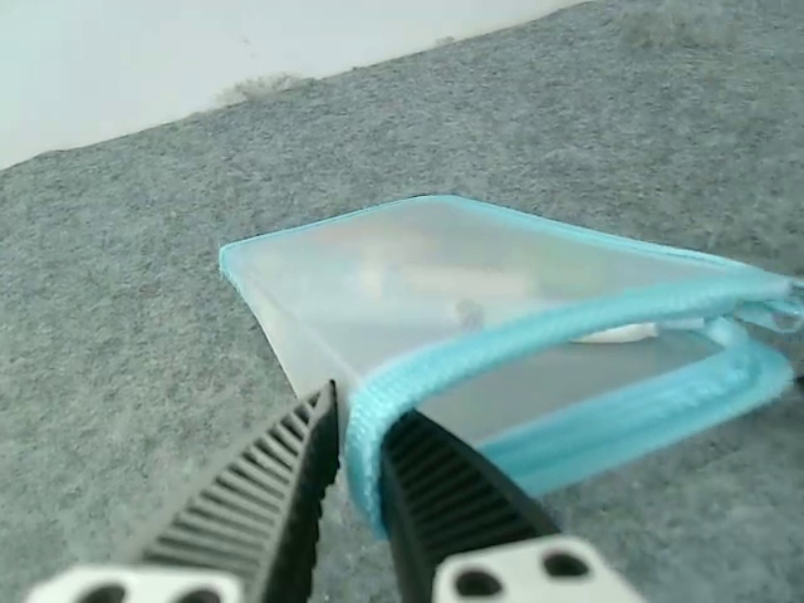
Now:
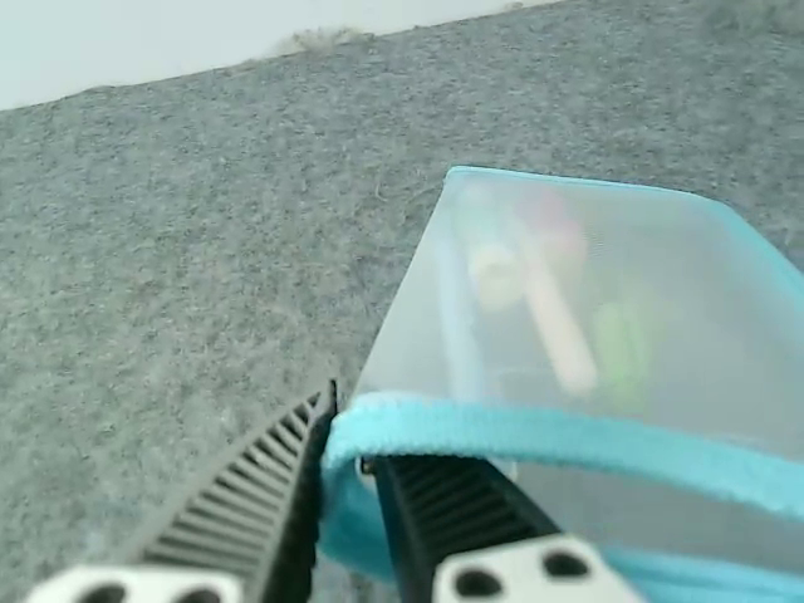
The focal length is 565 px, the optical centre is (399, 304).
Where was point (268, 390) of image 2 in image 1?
[230, 435]
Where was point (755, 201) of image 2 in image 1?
[680, 208]
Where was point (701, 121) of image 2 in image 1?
[625, 136]
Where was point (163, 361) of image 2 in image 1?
[126, 417]
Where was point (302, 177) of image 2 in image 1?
[252, 223]
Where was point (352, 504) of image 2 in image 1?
hidden
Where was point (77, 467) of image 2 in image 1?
[45, 532]
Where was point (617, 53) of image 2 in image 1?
[543, 78]
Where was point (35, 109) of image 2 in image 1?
out of view
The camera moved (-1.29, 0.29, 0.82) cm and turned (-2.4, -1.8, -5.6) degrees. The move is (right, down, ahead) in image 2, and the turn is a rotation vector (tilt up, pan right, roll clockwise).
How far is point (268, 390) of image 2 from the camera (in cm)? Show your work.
In image 1: (230, 435)
Lens distortion: small
With the camera's turn undone = (230, 435) rotated by (2.4, 1.8, 5.6) degrees = (240, 393)
Shift in x = 240 − 268 = -28 px
Pixels from centre = 240 − 399 = -159 px
Depth = (focal length × move right − pixels from centre × move ahead) ÷ shift = (565 × (-1.29) − (-159) × 0.82) ÷ (-28) = (-728.85 − (-130.38)) ÷ (-28) = -598.47 ÷ (-28) = 21.4 cm
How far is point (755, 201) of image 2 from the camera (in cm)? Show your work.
In image 1: (680, 208)
Lens distortion: small
With the camera's turn undone = (680, 208) rotated by (2.4, 1.8, 5.6) degrees = (714, 211)
Shift in x = 714 − 755 = -41 px
Pixels from centre = 714 − 399 = 315 px
Depth = (focal length × move right − pixels from centre × move ahead) ÷ shift = (565 × (-1.29) − 315 × 0.82) ÷ (-41) = (-728.85 − 258.3) ÷ (-41) = -987.15 ÷ (-41) = 24.1 cm
